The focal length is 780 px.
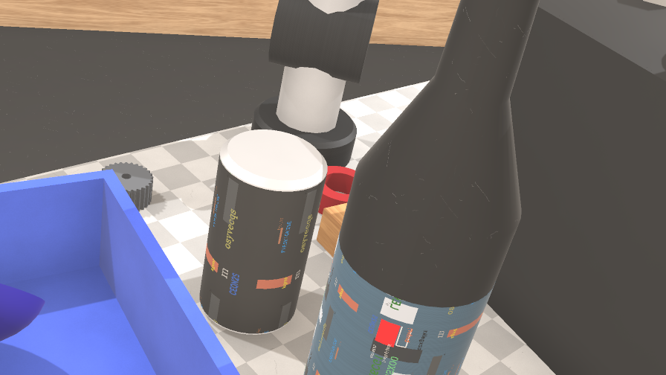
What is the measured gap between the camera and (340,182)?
26.62 inches

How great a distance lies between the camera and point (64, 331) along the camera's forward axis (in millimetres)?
480

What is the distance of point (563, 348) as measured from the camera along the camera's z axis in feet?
1.75

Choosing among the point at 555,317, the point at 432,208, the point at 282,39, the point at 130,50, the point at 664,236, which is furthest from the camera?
the point at 130,50

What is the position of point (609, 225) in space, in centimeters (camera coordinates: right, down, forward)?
(17.1, 2.3, 48.6)

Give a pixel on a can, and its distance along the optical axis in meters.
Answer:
(260,230), 0.463 meters

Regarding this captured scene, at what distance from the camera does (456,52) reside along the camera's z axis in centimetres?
30.5

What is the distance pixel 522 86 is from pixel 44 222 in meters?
0.33

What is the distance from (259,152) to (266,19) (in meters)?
2.51

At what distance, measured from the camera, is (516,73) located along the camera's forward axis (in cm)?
31.1

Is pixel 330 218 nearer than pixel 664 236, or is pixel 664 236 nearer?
pixel 664 236

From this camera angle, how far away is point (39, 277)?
0.52 meters

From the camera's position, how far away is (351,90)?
271.0cm

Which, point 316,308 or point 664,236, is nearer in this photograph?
point 664,236

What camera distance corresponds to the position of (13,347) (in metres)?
0.46

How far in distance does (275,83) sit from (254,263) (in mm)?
2199

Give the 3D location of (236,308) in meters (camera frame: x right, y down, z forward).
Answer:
(-0.061, 0.077, 0.497)

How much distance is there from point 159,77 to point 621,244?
2.19m
